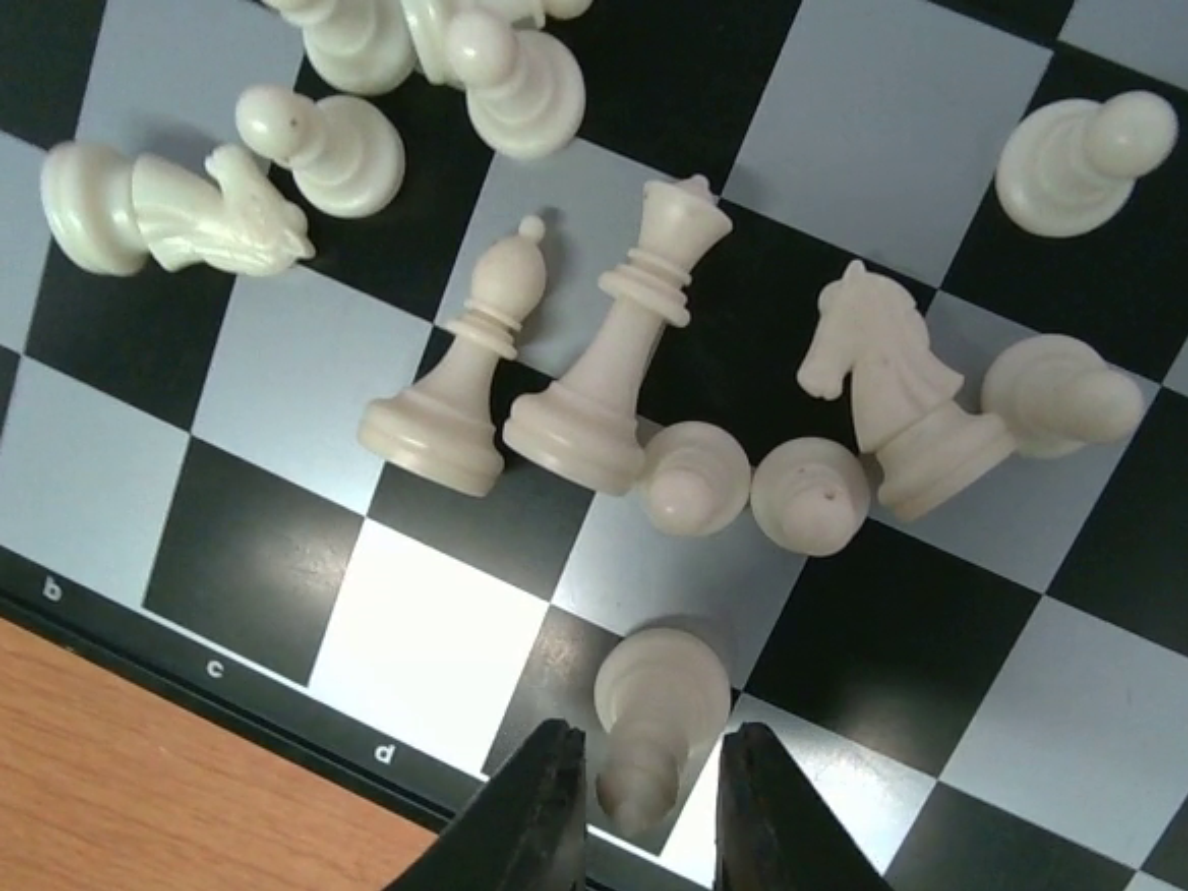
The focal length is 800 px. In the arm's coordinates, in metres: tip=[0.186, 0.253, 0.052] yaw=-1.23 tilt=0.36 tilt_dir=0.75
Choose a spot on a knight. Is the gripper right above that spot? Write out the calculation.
Knight: at (896, 387)
Where the gripper would land: (662, 755)
Offset right in the picture ≈ 0.027 m
Offset up in the picture ≈ 0.043 m
Picture right, in the arm's axes = (cos(yaw), sin(yaw)) = (cos(-1.23), sin(-1.23)) = (0.334, -0.942)
Picture up, in the arm's axes = (-sin(yaw), cos(yaw)) = (0.942, 0.334)
Move = offset right × picture right + offset up × picture up = 0.027 × (0.334, -0.942) + 0.043 × (0.942, 0.334) = (0.050, -0.011) m
New position = tip + move = (0.186, 0.253) + (0.050, -0.011) = (0.236, 0.242) m
Length of the move = √(0.050² + (-0.011)²) = 0.051 m
Lined up (within 0.02 m)? 0.051 ≥ 0.02, so no
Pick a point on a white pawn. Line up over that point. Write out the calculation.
White pawn: at (662, 702)
Where the gripper would land: (662, 755)
Offset right in the picture ≈ -0.002 m
Offset up in the picture ≈ 0.003 m
Picture right, in the arm's axes = (cos(yaw), sin(yaw)) = (cos(-1.23), sin(-1.23)) = (0.334, -0.942)
Picture up, in the arm's axes = (-sin(yaw), cos(yaw)) = (0.942, 0.334)
Move = offset right × picture right + offset up × picture up = -0.002 × (0.334, -0.942) + 0.003 × (0.942, 0.334) = (0.002, 0.003) m
New position = tip + move = (0.186, 0.253) + (0.002, 0.003) = (0.188, 0.256) m
Length of the move = √(0.002² + 0.003²) = 0.004 m
Lined up before moving (within 0.02 m)? 0.004 < 0.02, so yes
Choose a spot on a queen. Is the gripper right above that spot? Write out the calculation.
Queen: at (621, 336)
Where the gripper would land: (662, 755)
Offset right in the picture ≈ -0.007 m
Offset up in the picture ≈ 0.050 m
Picture right, in the arm's axes = (cos(yaw), sin(yaw)) = (cos(-1.23), sin(-1.23)) = (0.334, -0.942)
Picture up, in the arm's axes = (-sin(yaw), cos(yaw)) = (0.942, 0.334)
Move = offset right × picture right + offset up × picture up = -0.007 × (0.334, -0.942) + 0.050 × (0.942, 0.334) = (0.045, 0.023) m
New position = tip + move = (0.186, 0.253) + (0.045, 0.023) = (0.231, 0.276) m
Length of the move = √(0.045² + 0.023²) = 0.051 m
Lined up (within 0.02 m)? 0.051 ≥ 0.02, so no
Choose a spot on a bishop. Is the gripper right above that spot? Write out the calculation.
Bishop: at (458, 387)
Where the gripper would land: (662, 755)
Offset right in the picture ≈ -0.029 m
Offset up in the picture ≈ 0.044 m
Picture right, in the arm's axes = (cos(yaw), sin(yaw)) = (cos(-1.23), sin(-1.23)) = (0.334, -0.942)
Picture up, in the arm's axes = (-sin(yaw), cos(yaw)) = (0.942, 0.334)
Move = offset right × picture right + offset up × picture up = -0.029 × (0.334, -0.942) + 0.044 × (0.942, 0.334) = (0.032, 0.042) m
New position = tip + move = (0.186, 0.253) + (0.032, 0.042) = (0.218, 0.295) m
Length of the move = √(0.032² + 0.042²) = 0.053 m
Lined up (within 0.02 m)? 0.053 ≥ 0.02, so no
